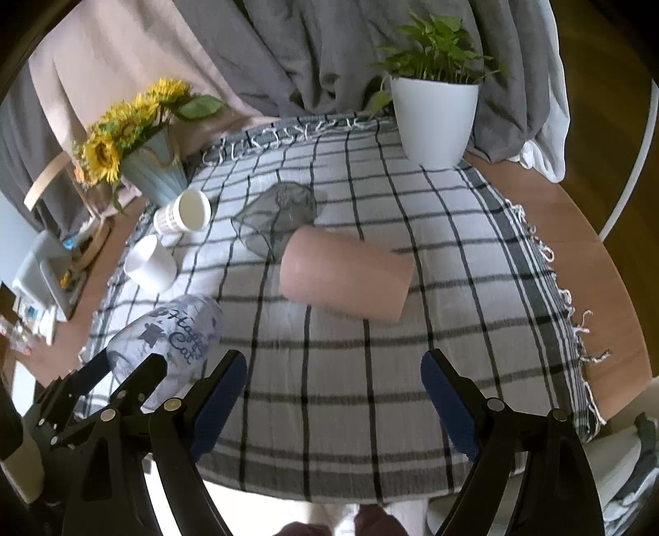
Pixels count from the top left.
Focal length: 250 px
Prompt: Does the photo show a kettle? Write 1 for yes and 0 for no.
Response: 0

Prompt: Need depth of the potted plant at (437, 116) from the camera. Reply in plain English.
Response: Somewhere near 28.2cm.

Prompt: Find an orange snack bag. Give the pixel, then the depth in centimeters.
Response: I don't see any orange snack bag in this image.

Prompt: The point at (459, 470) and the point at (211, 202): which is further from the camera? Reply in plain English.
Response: The point at (211, 202), it's more distant.

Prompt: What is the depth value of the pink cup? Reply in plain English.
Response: Roughly 20.3cm from the viewpoint.

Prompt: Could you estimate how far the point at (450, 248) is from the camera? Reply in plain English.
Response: About 27.1cm.

